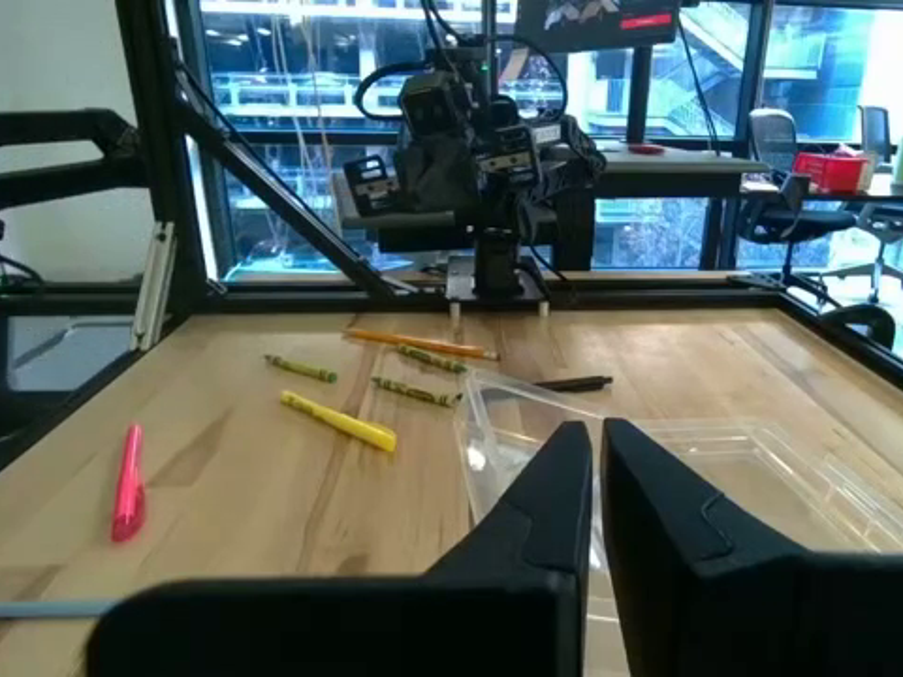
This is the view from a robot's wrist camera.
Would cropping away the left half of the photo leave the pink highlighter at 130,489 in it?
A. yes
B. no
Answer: B
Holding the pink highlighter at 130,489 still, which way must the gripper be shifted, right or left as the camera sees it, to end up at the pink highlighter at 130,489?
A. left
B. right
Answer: A
